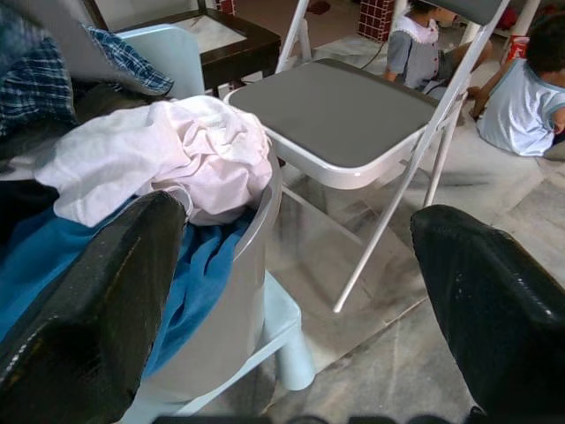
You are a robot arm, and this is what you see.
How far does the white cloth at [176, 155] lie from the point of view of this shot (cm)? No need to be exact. The white cloth at [176, 155] sits about 27 cm away.
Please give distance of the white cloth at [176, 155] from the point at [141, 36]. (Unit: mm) Roughly 299 mm in a straight line.
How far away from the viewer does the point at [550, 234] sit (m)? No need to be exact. Around 1.01 m.
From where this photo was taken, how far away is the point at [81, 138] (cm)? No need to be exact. Approximately 24 cm.
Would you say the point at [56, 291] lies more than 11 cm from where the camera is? No
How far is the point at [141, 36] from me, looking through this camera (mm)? Somewhere near 472 mm.
